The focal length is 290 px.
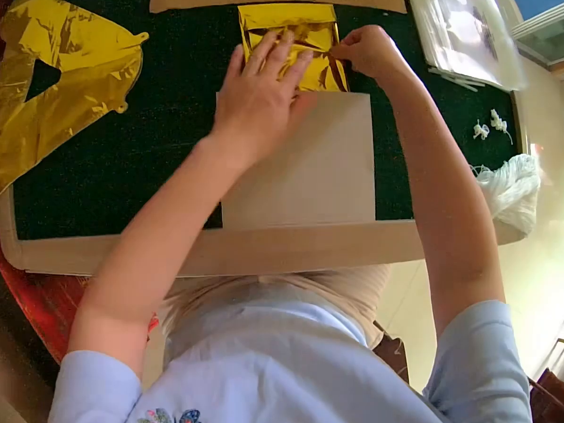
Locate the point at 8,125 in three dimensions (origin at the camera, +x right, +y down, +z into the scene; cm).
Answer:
(-39.3, -14.2, 27.0)

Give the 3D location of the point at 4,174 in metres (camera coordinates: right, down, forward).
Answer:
(-0.397, -0.067, 0.274)

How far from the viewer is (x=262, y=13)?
1.015 ft

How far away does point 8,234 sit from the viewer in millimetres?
280

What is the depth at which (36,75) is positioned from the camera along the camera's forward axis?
0.901 ft

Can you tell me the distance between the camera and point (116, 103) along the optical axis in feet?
0.998

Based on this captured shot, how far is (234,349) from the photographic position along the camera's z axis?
275mm

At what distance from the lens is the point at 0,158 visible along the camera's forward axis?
27.1 centimetres

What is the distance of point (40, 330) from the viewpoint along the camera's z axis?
0.303 meters

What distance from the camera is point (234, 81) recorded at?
274 millimetres

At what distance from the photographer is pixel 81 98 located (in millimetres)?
294
